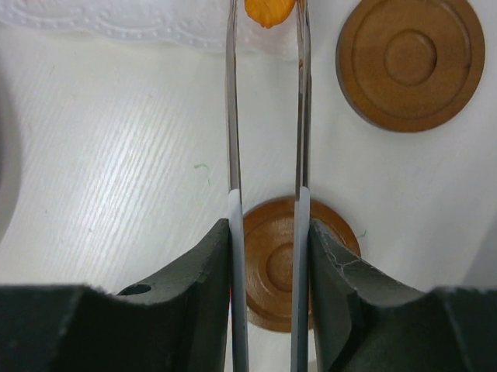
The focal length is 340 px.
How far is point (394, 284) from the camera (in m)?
0.079
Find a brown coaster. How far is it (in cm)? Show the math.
Position in the image: (411, 49)
Edges: (336, 65), (483, 65)
Apparent span = 483 − 336 = 147 px
True span ≈ 10.9 cm
Distance = focal length × true span ÷ apparent span = 340 × 10.9 ÷ 147 = 25.2 cm
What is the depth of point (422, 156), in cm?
26.3
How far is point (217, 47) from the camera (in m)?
0.227
